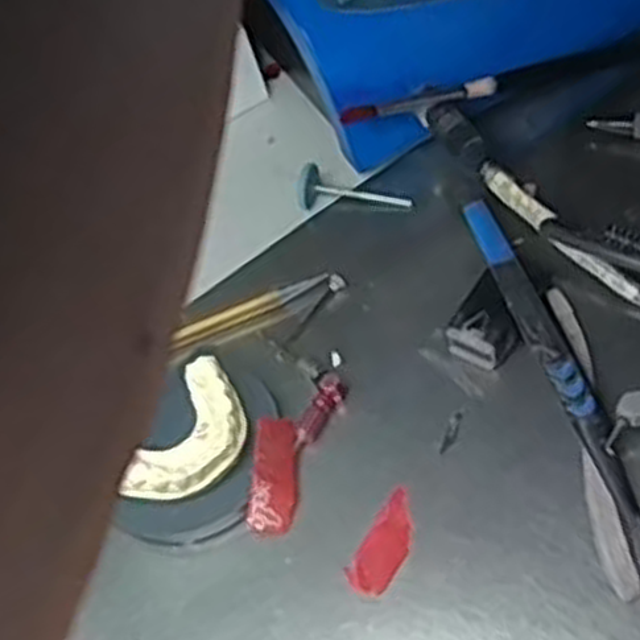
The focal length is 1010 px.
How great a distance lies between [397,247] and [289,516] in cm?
12.3

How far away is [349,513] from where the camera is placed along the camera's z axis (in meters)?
0.344

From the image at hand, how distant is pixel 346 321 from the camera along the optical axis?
15.53 inches

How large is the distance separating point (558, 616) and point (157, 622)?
0.131 metres

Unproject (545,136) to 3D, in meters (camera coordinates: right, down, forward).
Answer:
(0.100, -0.081, 0.438)

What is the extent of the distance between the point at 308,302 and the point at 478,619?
0.479ft

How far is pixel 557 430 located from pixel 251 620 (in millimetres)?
120

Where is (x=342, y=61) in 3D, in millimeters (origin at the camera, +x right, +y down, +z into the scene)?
(10, -104, 411)

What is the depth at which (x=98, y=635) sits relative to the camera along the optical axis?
1.119 feet

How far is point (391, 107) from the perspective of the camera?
41.1 cm

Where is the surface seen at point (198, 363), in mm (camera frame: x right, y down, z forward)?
(-42, 16, 362)

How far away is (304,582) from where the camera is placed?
33.4 cm

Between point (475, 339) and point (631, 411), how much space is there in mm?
62

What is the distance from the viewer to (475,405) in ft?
1.174

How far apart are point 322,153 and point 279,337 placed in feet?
0.333

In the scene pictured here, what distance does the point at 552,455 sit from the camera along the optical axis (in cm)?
33.8

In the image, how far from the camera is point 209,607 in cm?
33.9

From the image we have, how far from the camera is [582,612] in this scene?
1.002ft
